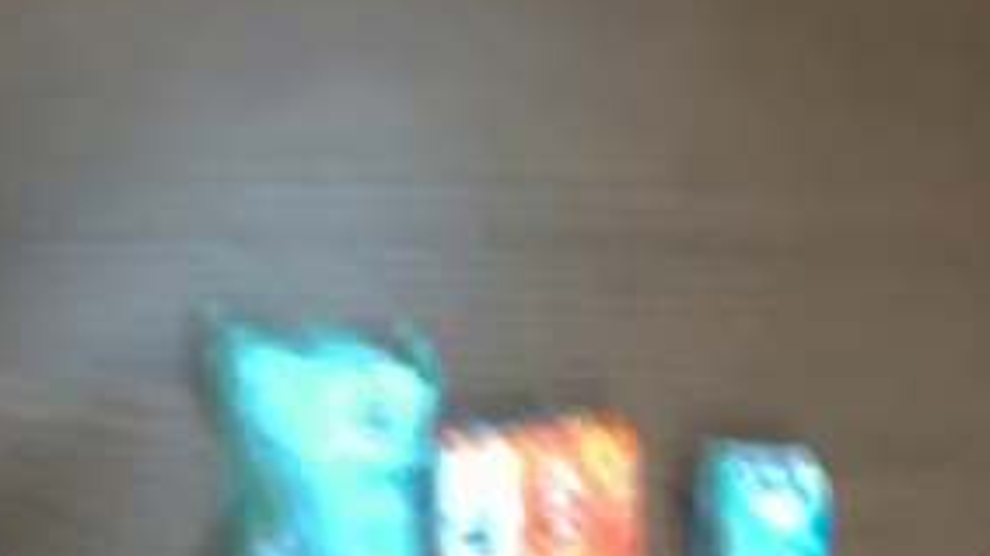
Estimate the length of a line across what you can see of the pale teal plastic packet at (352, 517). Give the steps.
Physical size: about 6.4 cm
Endpoints: (237, 512), (426, 521)
Size in pixels = sqrt((426 - 237)^2 + (521 - 512)^2) = 189 px
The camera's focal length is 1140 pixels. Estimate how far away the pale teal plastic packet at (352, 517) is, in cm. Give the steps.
Distance = focal length * physical size / size in pixels = 1140 * 6.4 / 189 = 38.6 cm
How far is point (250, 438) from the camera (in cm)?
38.7
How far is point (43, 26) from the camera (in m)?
0.388
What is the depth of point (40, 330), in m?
0.374
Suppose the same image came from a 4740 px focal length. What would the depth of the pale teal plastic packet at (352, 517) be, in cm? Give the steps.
Distance = focal length * physical size / size in pixels = 4740 * 6.4 / 189 = 160.5 cm
